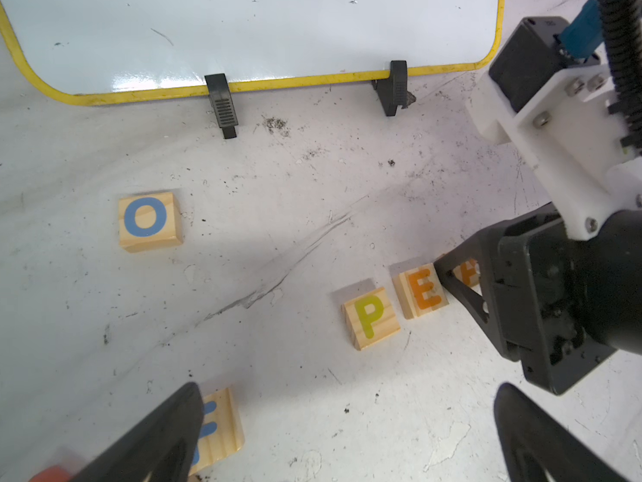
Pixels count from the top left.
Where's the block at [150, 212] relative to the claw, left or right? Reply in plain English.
In this image, the block at [150, 212] sits on the gripper's left.
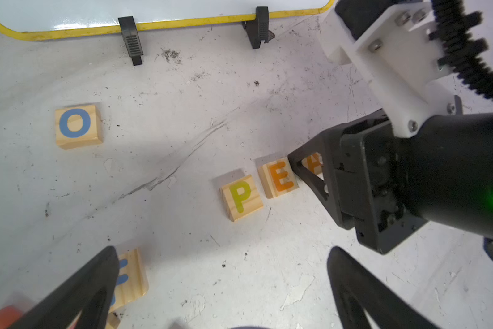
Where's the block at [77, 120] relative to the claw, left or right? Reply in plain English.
In this image, the block at [77, 120] sits on the gripper's left.
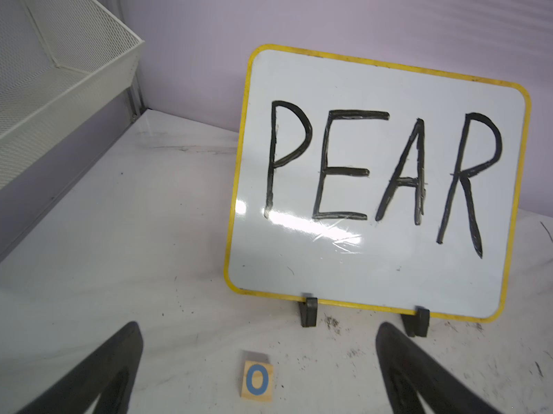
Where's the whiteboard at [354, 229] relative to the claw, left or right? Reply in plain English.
In this image, the whiteboard at [354, 229] sits on the gripper's right.
